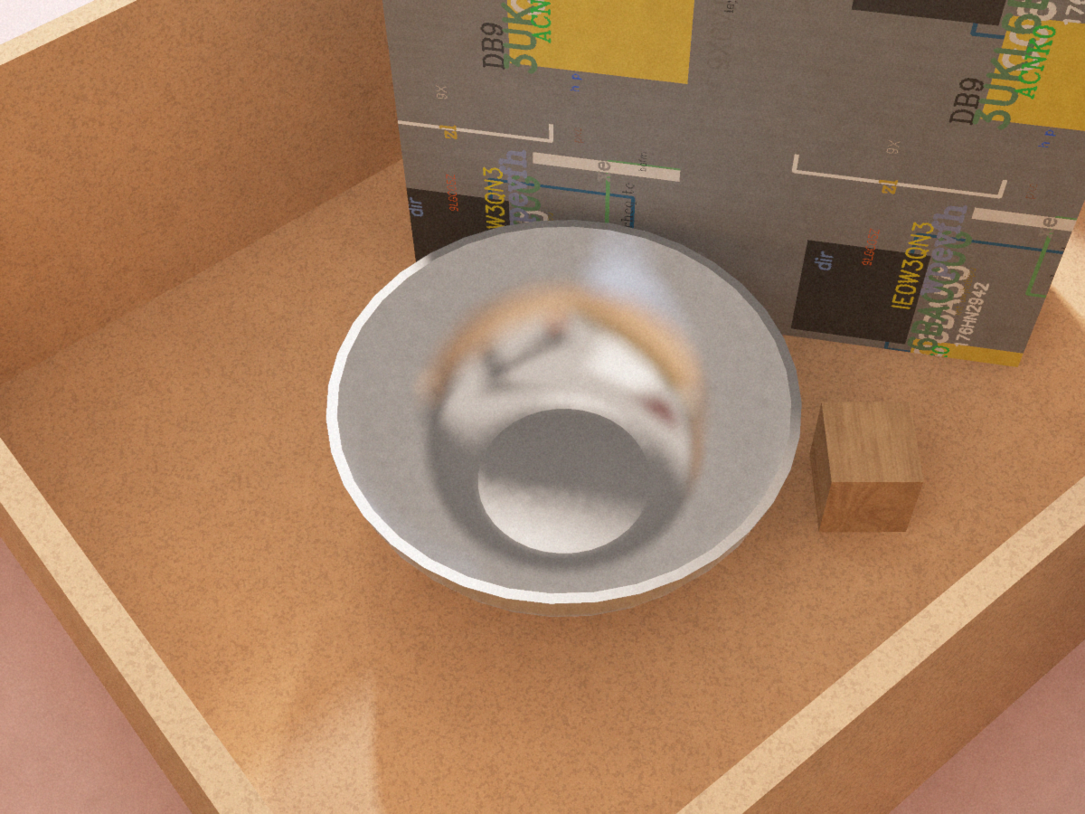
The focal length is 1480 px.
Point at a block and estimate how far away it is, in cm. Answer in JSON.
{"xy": [865, 467], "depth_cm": 44.1}
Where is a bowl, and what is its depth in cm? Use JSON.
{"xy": [563, 416], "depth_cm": 48.4}
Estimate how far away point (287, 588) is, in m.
0.45
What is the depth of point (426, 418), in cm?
47.3
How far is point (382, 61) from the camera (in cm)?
51.9
